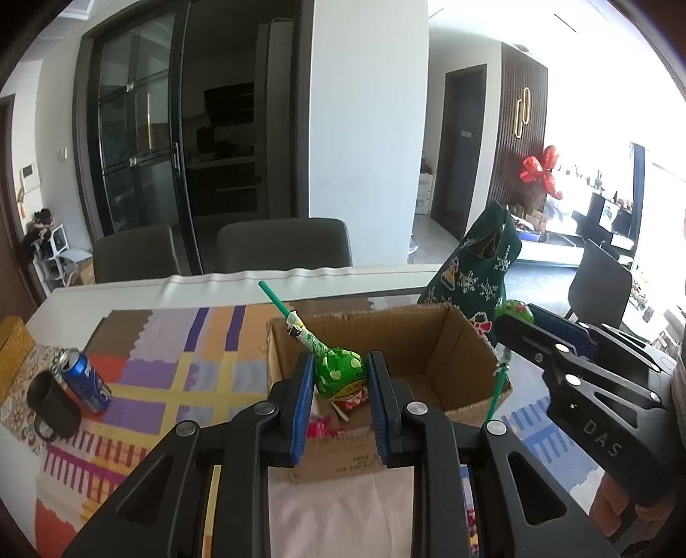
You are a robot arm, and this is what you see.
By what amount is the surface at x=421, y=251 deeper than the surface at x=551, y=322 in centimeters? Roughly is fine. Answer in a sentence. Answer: In this image, the surface at x=421, y=251 is behind the surface at x=551, y=322 by roughly 242 centimeters.
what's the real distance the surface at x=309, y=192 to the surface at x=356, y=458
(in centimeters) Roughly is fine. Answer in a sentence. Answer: In the real scene, the surface at x=309, y=192 and the surface at x=356, y=458 are separated by 128 centimeters, point to point.
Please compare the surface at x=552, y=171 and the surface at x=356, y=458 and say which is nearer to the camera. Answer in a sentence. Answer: Of the surface at x=552, y=171 and the surface at x=356, y=458, the one in front from the camera's view is the surface at x=356, y=458.
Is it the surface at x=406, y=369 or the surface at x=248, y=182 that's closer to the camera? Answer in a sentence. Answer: For the surface at x=406, y=369 versus the surface at x=248, y=182, closer to the camera is the surface at x=406, y=369.
